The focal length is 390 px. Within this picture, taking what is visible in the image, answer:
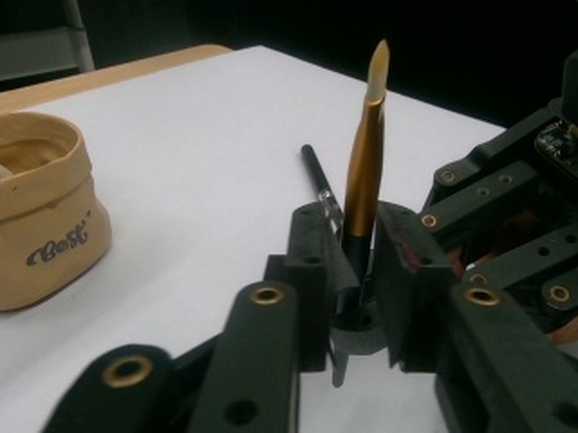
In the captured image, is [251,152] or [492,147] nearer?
[492,147]

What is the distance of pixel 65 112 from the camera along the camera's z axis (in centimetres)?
39.4

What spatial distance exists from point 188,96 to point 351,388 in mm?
365

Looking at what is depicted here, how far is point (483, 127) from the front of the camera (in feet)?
1.479

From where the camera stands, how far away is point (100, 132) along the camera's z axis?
14.61 inches

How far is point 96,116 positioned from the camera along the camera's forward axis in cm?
39.5

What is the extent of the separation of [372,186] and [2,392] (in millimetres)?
195

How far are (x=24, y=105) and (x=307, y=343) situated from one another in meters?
0.478

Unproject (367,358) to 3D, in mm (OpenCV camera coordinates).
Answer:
(43, 77, 210)

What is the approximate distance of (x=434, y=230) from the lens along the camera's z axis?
13.1cm

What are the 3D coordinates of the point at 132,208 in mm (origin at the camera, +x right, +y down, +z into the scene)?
(-113, -6, 291)

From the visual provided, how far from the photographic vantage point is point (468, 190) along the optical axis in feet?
0.450

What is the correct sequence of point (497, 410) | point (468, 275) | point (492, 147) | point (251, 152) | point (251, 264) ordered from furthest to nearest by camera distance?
point (251, 152) → point (251, 264) → point (492, 147) → point (468, 275) → point (497, 410)

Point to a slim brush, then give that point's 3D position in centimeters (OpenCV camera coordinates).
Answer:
[365, 170], at (1.9, -1.1, 9.5)

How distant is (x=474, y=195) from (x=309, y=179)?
209 millimetres

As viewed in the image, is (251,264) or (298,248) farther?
(251,264)

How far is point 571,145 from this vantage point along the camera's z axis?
0.129m

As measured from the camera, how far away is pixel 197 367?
0.208ft
